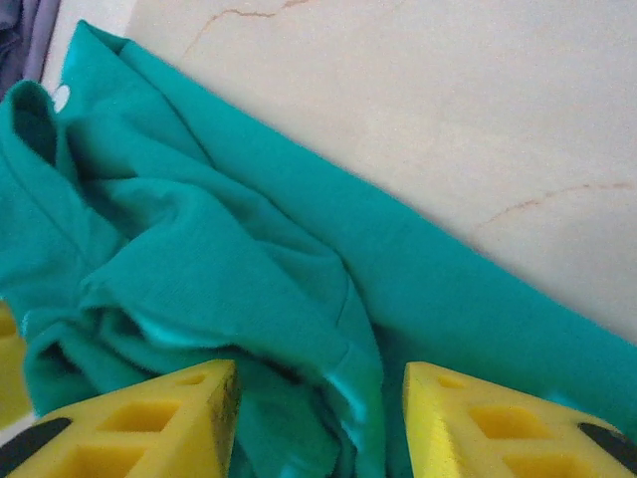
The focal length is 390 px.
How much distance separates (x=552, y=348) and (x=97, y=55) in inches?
8.76

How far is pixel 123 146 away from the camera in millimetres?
149

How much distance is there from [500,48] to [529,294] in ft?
0.224

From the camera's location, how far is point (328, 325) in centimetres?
9.4

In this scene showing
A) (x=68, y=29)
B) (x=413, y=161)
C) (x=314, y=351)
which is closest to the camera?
(x=314, y=351)

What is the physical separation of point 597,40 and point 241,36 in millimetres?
132

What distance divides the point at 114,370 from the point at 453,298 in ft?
0.293

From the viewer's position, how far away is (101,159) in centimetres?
15.3

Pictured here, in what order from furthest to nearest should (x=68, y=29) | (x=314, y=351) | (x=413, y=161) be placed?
(x=68, y=29) > (x=413, y=161) > (x=314, y=351)

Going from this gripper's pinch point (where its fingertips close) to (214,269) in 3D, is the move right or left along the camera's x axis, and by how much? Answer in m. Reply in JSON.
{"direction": "left", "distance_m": 0.026}

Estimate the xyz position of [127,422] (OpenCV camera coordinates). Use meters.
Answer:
(-0.034, 0.033, 0.070)

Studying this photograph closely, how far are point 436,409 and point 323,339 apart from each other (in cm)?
2.9

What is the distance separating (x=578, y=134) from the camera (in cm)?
9.7

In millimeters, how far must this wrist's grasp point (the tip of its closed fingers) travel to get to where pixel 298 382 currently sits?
8

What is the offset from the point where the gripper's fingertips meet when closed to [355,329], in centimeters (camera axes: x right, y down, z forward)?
(0.9, -0.9, 1.4)

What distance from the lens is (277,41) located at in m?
0.157

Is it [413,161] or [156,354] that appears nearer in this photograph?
[156,354]

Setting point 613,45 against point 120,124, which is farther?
point 120,124

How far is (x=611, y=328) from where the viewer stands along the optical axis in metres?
0.092

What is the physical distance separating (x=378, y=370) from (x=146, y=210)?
93mm

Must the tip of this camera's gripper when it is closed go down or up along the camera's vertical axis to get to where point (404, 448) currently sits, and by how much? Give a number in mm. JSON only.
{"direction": "down", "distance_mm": 23}

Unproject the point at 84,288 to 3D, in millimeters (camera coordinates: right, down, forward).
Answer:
(-55, 12, 91)

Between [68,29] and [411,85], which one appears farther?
[68,29]

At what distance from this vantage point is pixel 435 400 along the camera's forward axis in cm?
7.4

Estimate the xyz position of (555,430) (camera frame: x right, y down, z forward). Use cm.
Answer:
(3.8, 3.1, 6.2)

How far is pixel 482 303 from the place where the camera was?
10.2 centimetres

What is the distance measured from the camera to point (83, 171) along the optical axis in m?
0.157
